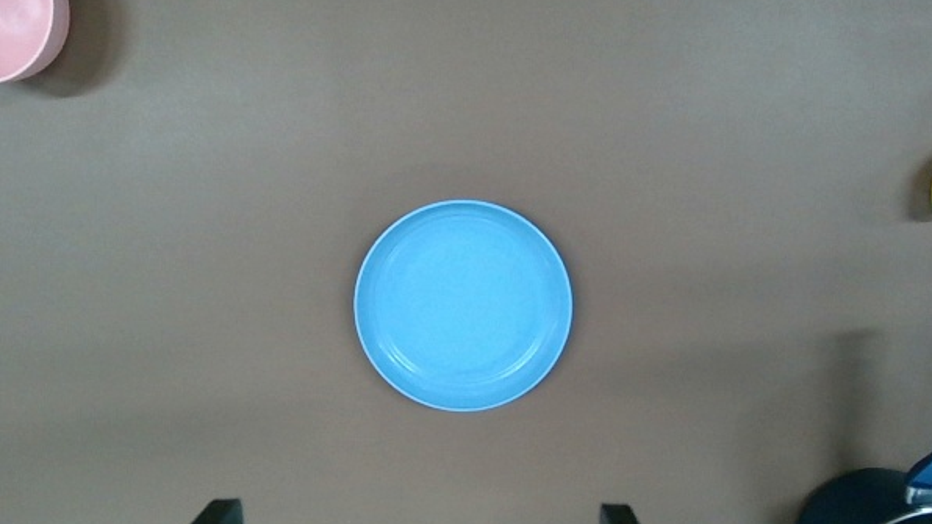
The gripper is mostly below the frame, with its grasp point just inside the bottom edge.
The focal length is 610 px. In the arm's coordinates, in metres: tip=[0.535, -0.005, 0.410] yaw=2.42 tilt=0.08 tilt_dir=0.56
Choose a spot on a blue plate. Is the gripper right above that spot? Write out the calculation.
Blue plate: at (465, 307)
Going straight down, the gripper lands at: (460, 278)
Gap right in the picture ≈ 0.003 m
Gap up in the picture ≈ -0.028 m
Picture right, in the arm's axes = (cos(yaw), sin(yaw)) = (cos(2.42), sin(2.42)) = (-0.751, 0.661)
Picture up, in the arm's axes = (-sin(yaw), cos(yaw)) = (-0.661, -0.751)
Move = gap right × picture right + gap up × picture up = 0.003 × (-0.751, 0.661) + (-0.028) × (-0.661, -0.751) = (0.016, 0.023) m
New position = tip + move = (0.535, -0.005) + (0.016, 0.023) = (0.551, 0.018) m
Distance to move = √(0.016² + 0.023²) = 0.028 m
Lined up (within 0.02 m)? 0.028 ≥ 0.02, so no
